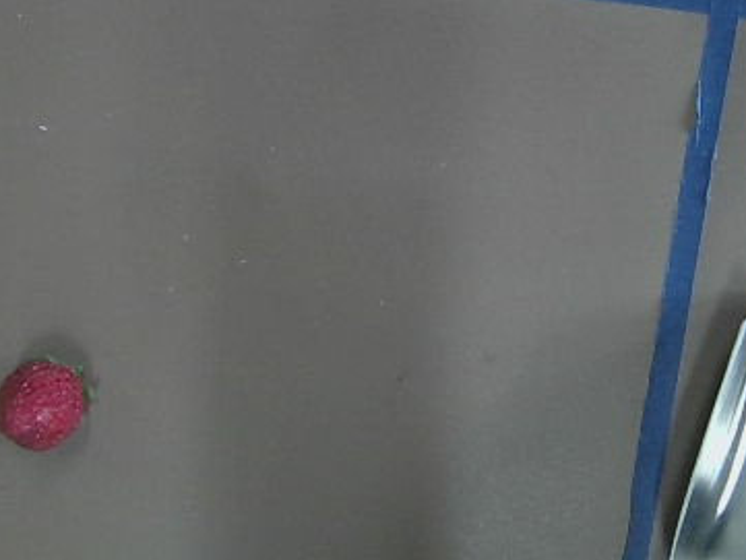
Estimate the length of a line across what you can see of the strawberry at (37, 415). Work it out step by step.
Physical span ≈ 3.1 cm
Opposite edges: (26, 448), (55, 362)
Span in the image = sqrt((55 - 26)^2 + (448 - 362)^2) = 91 px
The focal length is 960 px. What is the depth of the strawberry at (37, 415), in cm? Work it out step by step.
Distance = focal length * physical span / span in the image = 960 * 3.1 / 91 = 32.7 cm
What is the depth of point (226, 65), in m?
0.35
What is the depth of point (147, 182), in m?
0.36
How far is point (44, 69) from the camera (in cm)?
35.9
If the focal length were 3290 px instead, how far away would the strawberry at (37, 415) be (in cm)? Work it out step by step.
Distance = focal length * physical span / span in the image = 3290 * 3.1 / 91 = 112.1 cm
